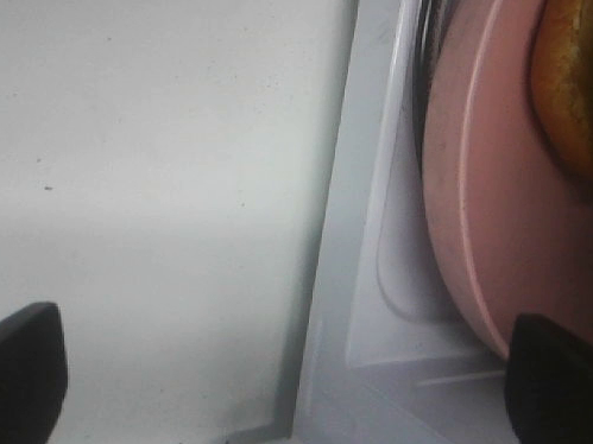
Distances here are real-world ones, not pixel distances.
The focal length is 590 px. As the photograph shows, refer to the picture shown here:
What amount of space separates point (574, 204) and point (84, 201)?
200 millimetres

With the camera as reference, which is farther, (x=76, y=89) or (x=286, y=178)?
(x=286, y=178)

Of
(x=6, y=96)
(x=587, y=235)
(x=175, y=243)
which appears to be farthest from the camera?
(x=587, y=235)

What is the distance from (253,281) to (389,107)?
89 millimetres

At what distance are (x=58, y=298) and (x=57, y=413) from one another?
0.308 ft

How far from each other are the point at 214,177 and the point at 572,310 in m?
0.165

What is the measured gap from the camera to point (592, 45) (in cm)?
21.7

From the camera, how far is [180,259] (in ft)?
0.739

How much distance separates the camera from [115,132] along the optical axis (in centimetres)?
20.4

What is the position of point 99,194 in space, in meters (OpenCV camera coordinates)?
(-0.068, -0.010, 0.205)

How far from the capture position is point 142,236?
21.6 centimetres

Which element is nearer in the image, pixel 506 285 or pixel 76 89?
pixel 76 89

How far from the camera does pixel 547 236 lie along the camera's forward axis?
25.5cm

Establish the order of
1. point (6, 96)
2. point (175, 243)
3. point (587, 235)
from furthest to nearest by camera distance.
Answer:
point (587, 235) → point (175, 243) → point (6, 96)

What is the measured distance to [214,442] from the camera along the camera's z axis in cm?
24.9

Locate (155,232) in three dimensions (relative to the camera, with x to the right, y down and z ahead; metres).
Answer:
(-0.052, 0.004, 0.218)

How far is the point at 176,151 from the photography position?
0.216m

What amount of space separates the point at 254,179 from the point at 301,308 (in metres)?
0.062

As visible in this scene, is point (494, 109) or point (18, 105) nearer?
point (18, 105)

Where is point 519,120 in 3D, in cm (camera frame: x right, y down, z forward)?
(8.8, -4.0, 23.5)

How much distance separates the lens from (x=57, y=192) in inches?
7.78

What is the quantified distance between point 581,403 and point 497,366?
16.0cm

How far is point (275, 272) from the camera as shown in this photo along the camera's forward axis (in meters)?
0.248
